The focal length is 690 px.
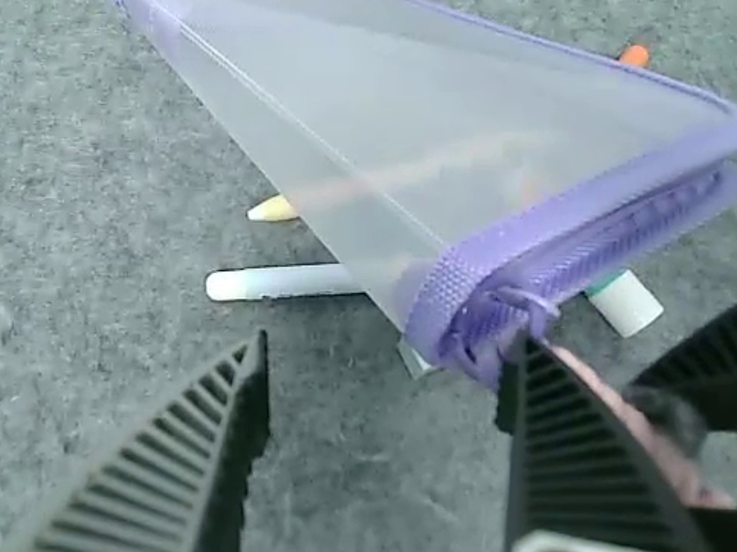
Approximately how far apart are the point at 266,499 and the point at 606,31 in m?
0.28

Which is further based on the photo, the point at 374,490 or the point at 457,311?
the point at 374,490

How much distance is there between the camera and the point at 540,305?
137 millimetres

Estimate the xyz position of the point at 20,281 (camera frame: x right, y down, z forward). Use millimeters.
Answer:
(-131, 2, 253)

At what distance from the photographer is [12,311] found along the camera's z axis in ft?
0.81

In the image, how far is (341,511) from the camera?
24.8 cm

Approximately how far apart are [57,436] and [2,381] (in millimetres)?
28

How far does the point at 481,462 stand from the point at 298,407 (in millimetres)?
71

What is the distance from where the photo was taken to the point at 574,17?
35.5 cm

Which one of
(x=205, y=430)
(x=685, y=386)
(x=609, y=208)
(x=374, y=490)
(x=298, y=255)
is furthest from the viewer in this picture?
(x=298, y=255)

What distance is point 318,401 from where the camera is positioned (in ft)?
0.85

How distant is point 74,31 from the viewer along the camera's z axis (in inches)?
11.63

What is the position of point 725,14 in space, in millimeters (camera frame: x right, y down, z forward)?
(190, -140, 376)

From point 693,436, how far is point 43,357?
209 mm

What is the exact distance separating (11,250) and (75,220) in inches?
1.02

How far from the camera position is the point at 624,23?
1.180 feet

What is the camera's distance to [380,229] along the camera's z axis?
16.2cm

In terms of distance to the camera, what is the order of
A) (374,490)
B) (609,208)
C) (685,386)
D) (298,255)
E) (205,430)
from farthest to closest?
(298,255)
(374,490)
(609,208)
(685,386)
(205,430)

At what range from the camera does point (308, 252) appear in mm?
280

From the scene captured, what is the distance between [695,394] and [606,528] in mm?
59

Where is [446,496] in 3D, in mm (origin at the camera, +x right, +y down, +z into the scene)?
(28, 80, 257)

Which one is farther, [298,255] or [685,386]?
[298,255]

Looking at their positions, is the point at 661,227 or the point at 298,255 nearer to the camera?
the point at 661,227
